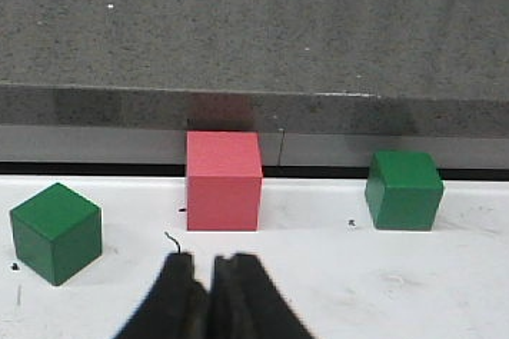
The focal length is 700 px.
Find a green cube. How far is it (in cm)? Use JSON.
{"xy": [55, 225], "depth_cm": 50.9}
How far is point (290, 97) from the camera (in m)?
0.591
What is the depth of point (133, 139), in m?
0.618
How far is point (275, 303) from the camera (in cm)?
10.2
